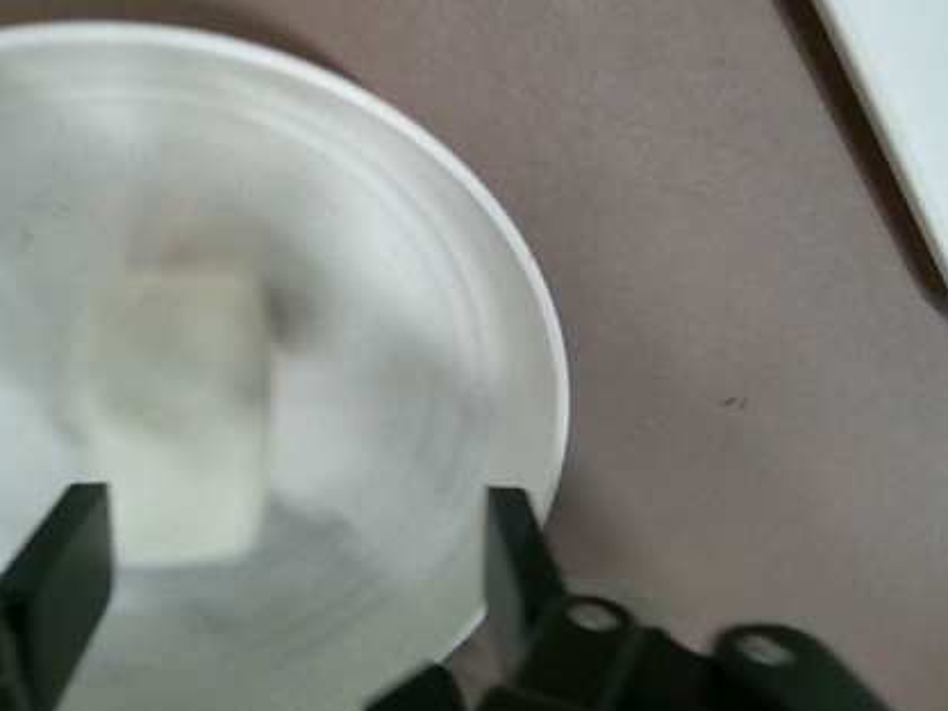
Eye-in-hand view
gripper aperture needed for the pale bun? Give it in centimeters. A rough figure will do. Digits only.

4

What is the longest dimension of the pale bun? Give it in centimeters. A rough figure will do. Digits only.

7

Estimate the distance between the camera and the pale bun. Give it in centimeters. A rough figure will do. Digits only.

18

